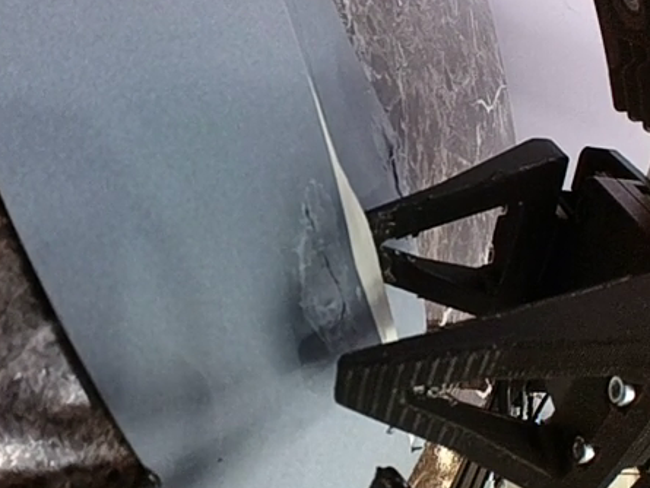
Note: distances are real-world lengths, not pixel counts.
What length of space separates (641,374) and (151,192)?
0.344 ft

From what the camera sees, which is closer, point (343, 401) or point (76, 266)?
point (76, 266)

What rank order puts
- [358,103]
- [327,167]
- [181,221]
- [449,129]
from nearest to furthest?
[181,221], [327,167], [358,103], [449,129]

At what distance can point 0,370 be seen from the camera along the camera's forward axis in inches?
2.63

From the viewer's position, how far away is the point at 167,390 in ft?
0.31

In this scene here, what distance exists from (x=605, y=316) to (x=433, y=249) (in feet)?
0.53

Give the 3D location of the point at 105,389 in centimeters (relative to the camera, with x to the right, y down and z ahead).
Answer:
(-4.0, 2.7, 8.4)

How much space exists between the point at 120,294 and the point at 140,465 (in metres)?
0.04

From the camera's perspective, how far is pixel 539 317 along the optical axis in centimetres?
9.6

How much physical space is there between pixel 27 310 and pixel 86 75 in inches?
1.70

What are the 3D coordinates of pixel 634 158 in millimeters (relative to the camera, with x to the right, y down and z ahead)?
(401, -104, 557)

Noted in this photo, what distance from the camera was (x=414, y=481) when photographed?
22.7 centimetres

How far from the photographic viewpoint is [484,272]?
17.6 centimetres

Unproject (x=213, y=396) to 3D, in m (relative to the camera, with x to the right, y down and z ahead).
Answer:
(-0.024, 0.034, 0.106)

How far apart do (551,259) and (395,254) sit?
0.06 m

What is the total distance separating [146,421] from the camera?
91 millimetres

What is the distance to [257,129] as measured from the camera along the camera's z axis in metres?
0.12

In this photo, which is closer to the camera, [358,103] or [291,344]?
[291,344]

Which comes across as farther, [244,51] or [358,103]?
[358,103]

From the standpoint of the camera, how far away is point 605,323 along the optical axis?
90 millimetres

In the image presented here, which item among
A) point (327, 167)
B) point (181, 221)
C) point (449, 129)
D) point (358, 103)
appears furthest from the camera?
point (449, 129)

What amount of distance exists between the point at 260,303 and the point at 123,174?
48 mm

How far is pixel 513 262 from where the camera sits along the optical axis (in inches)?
6.43
